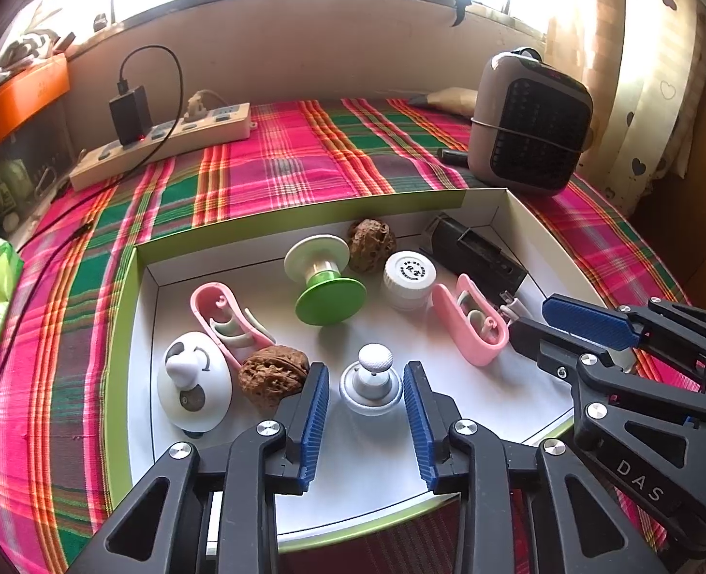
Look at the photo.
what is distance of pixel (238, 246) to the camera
15.6 cm.
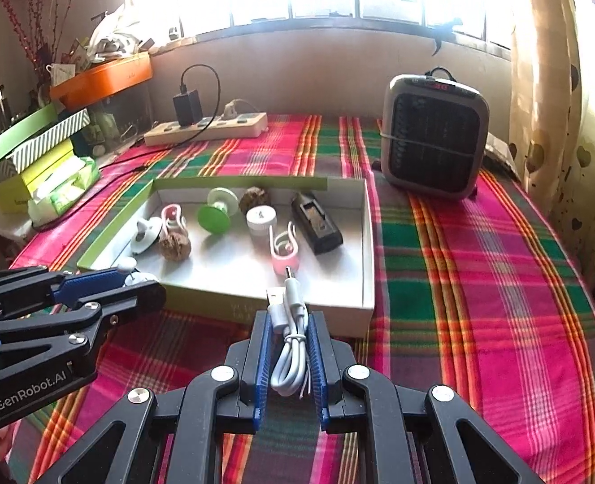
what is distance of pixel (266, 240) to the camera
24.7 cm.
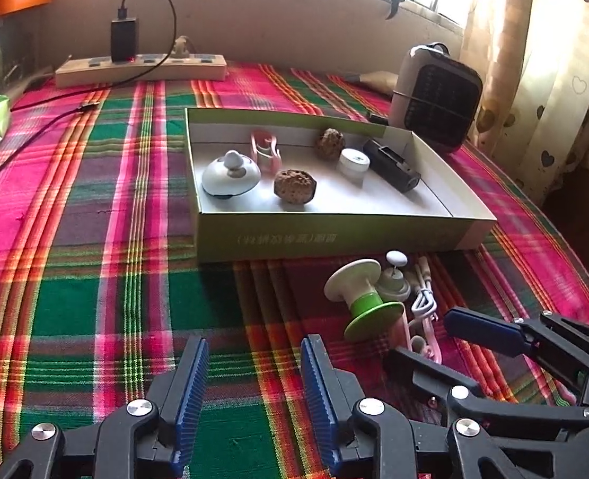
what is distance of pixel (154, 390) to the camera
8.1 cm.
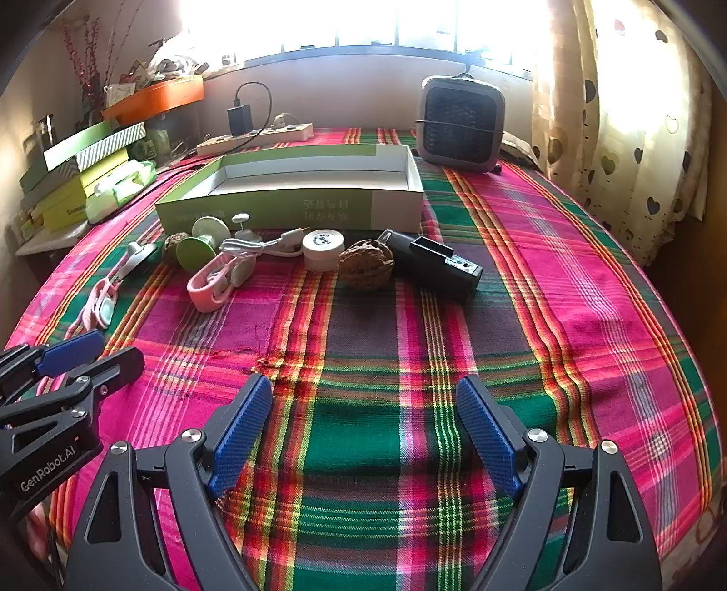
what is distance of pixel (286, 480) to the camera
9.0 cm.
